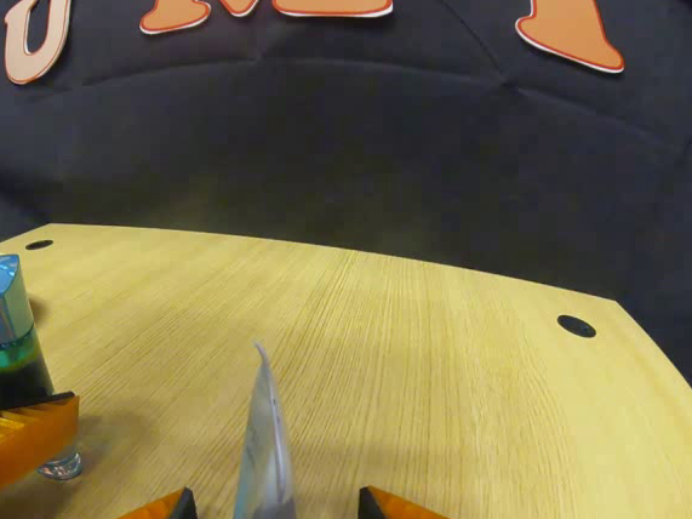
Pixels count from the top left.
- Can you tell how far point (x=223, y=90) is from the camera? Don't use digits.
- forty-seven centimetres
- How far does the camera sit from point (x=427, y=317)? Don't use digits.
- thirty-nine centimetres
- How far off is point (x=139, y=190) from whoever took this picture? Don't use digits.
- fifty-six centimetres
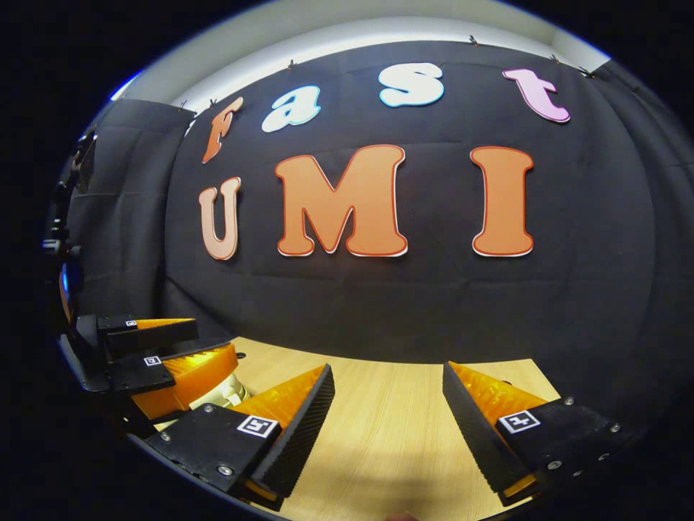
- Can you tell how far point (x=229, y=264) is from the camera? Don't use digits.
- seventy-one centimetres
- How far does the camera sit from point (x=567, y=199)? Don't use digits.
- thirty-four centimetres
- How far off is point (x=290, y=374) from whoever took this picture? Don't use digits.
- fifty-seven centimetres
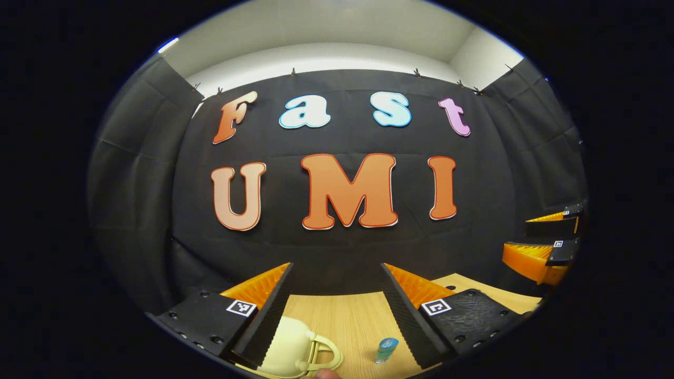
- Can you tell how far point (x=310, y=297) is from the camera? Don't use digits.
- sixty-six centimetres
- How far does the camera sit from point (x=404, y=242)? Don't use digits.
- sixty-two centimetres
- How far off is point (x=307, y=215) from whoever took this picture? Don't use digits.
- sixty-three centimetres
